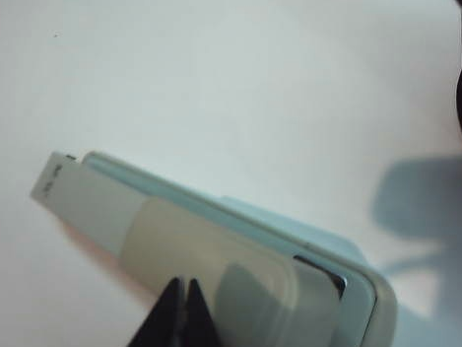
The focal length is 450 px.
Laterally, the stapler near 278,294 lies away from the gripper tips by 2.1 centimetres right.
In the wrist view, the vertical jog that puts the tool tip in line with the stapler near 278,294 is 1.3 centimetres down.
The forward distance from the fingertips along the gripper's pointing direction to the stapler near 278,294 is 0.9 centimetres.
